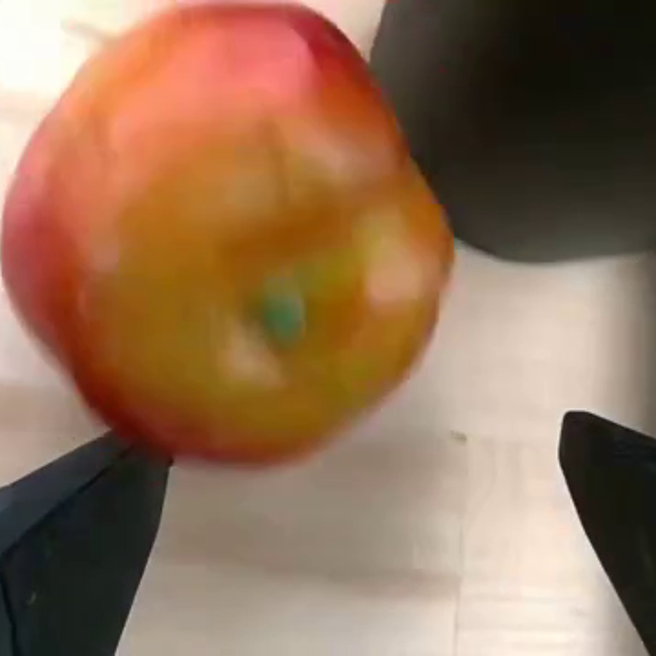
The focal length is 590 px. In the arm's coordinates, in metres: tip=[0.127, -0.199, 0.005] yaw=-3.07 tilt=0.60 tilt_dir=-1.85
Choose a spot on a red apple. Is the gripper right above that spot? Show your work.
Red apple: pixel (225, 237)
Spot straight below the gripper: (359, 434)
Gap right in the picture ≈ -0.031 m
Gap up in the picture ≈ 0.022 m
Picture right, in the arm's axes = (cos(yaw), sin(yaw)) = (cos(-3.07), sin(-3.07)) = (-0.997, -0.072)
Picture up, in the arm's axes = (-sin(yaw), cos(yaw)) = (0.072, -0.997)
Move = gap right × picture right + gap up × picture up = -0.031 × (-0.997, -0.072) + 0.022 × (0.072, -0.997) = (0.032, -0.020) m
Goal = tip + move = (0.127, -0.199) + (0.032, -0.020) = (0.159, -0.219) m
Length of the move = √(0.032² + (-0.020)²) = 0.038 m
Lined up (within 0.02 m)? 0.038 ≥ 0.02, so no
